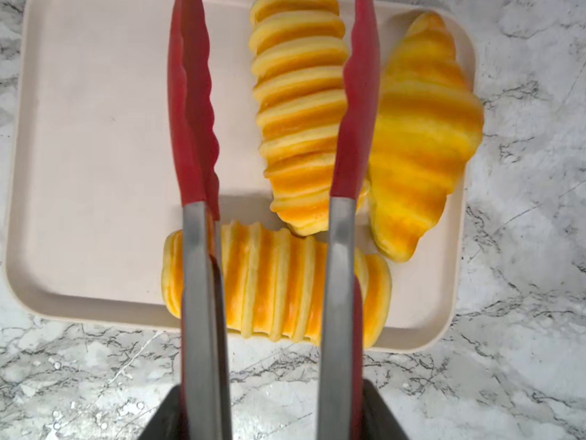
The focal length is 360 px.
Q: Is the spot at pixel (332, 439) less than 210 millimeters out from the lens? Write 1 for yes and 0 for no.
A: 1
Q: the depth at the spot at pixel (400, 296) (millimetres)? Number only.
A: 267
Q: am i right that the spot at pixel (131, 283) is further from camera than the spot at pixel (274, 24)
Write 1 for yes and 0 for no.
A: 1
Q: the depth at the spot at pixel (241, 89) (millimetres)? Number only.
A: 248
